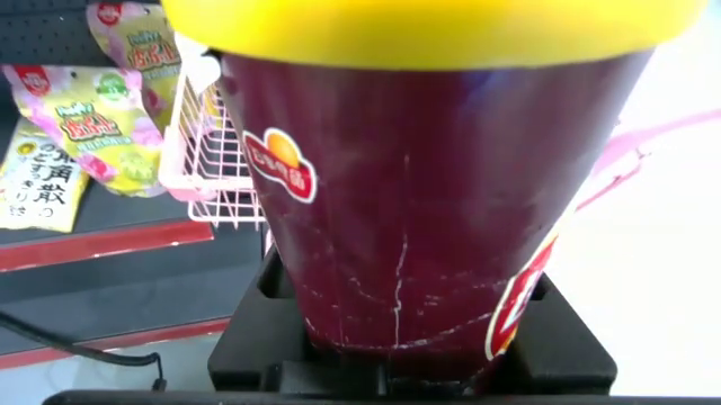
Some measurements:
In terms of distance to the camera, between the spot at (248, 357) and the spot at (88, 162) the larger belongs to the spot at (88, 162).
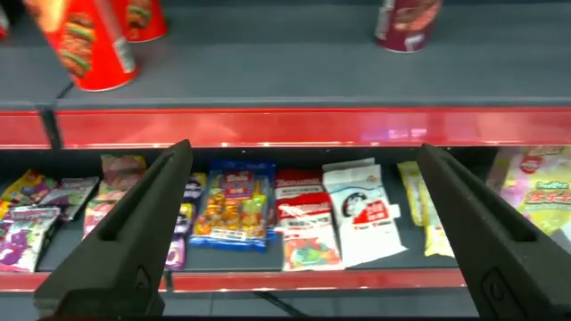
In terms of distance to the camera, between the snack bags seen at (295, 218) and the spot at (458, 21) the larger belongs to the snack bags seen at (295, 218).
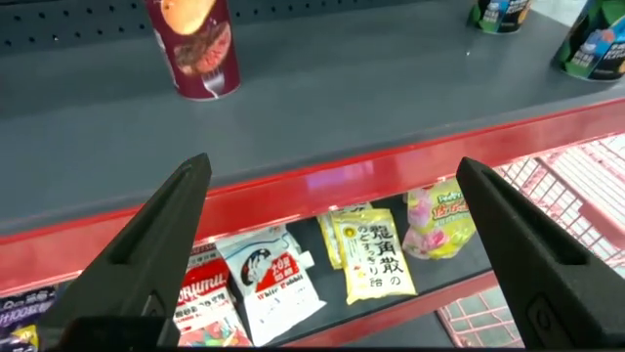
In terms of distance to the camera, between the spot at (111, 304) and the shelf seen at (341, 181) the larger belongs to the shelf seen at (341, 181).
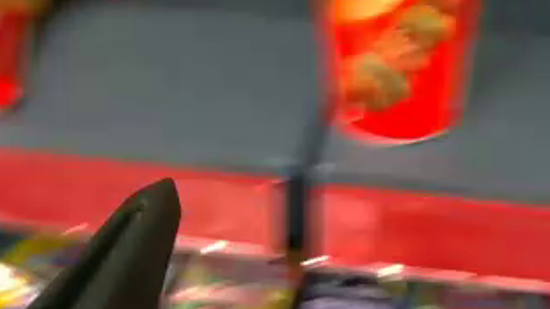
In terms of distance to the camera, between the spot at (105, 64) and the red can seen at (400, 6) the larger belongs to the spot at (105, 64).
